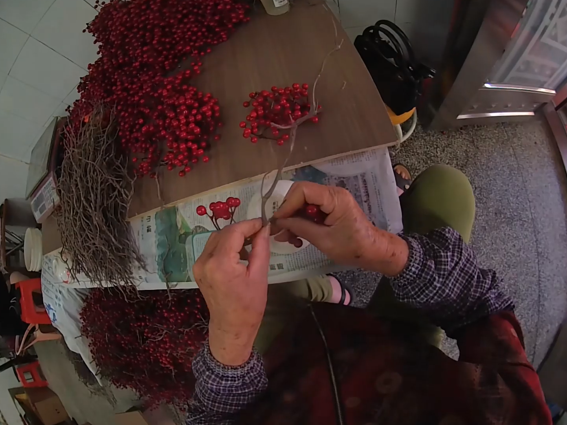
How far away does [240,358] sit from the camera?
22.7 cm

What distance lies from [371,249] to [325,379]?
181 mm

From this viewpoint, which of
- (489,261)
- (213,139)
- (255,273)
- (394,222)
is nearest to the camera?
(255,273)

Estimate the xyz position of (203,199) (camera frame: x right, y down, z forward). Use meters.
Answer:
(-0.146, -0.023, 0.425)

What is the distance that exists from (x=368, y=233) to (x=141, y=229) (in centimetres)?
45.1

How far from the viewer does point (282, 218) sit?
25.3 centimetres

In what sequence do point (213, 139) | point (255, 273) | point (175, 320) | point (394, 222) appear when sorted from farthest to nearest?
point (175, 320)
point (213, 139)
point (394, 222)
point (255, 273)

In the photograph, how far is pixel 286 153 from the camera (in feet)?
1.21

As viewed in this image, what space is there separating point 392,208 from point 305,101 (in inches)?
8.60

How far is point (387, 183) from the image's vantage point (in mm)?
344

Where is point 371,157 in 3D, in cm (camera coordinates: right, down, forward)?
(13.9, -8.8, 35.8)

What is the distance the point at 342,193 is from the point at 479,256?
841 millimetres

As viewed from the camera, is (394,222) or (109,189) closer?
(394,222)

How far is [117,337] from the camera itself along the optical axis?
643mm

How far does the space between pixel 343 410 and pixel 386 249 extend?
0.19m

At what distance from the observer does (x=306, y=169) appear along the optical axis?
0.38 m

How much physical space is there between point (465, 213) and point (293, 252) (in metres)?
0.29

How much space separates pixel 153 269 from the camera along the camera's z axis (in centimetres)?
43.5

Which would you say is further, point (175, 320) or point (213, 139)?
point (175, 320)

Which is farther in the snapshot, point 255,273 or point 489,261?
point 489,261

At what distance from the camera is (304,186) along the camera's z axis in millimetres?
234

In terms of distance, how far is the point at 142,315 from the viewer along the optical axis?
676 mm

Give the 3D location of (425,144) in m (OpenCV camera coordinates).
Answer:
(0.546, -0.265, 0.792)
